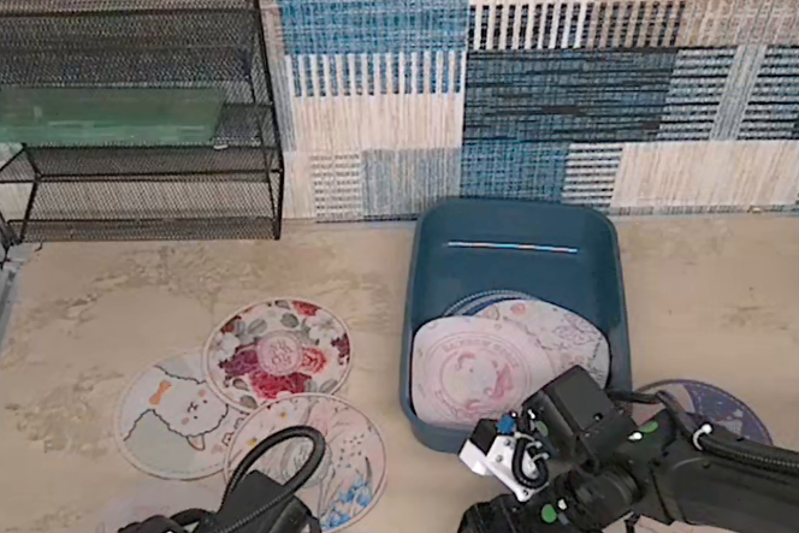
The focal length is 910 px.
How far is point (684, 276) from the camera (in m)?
1.194
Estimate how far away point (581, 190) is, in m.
1.242
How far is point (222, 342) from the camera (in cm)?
111.1
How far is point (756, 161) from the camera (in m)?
1.210
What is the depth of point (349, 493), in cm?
97.7
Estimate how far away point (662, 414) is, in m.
0.709
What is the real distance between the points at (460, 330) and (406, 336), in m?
0.110
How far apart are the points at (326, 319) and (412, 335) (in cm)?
13.2
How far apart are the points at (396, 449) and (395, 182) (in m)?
0.392
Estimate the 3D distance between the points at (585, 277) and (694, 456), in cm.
55.2
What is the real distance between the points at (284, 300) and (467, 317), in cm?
23.1
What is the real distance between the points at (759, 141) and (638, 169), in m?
0.155
